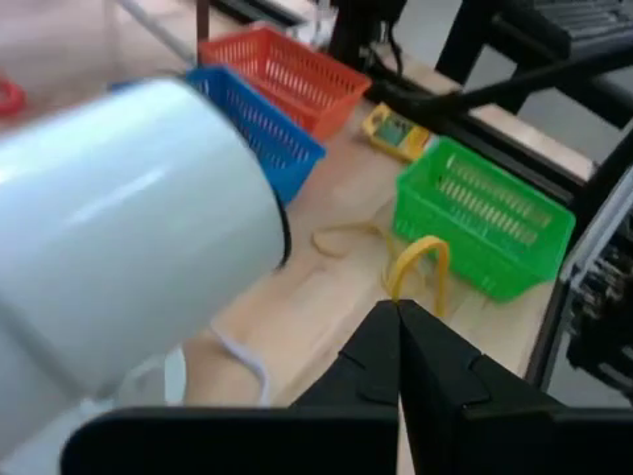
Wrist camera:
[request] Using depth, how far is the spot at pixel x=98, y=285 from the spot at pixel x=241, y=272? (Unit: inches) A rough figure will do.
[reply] 2
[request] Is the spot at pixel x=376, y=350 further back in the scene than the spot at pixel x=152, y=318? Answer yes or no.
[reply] No.
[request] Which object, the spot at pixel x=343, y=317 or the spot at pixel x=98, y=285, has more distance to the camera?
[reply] spot at pixel x=343, y=317
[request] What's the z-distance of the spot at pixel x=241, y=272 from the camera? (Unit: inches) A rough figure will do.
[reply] 6
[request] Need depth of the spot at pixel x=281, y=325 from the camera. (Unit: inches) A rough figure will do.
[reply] 12
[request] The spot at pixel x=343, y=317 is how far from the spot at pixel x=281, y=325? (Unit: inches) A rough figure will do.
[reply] 2
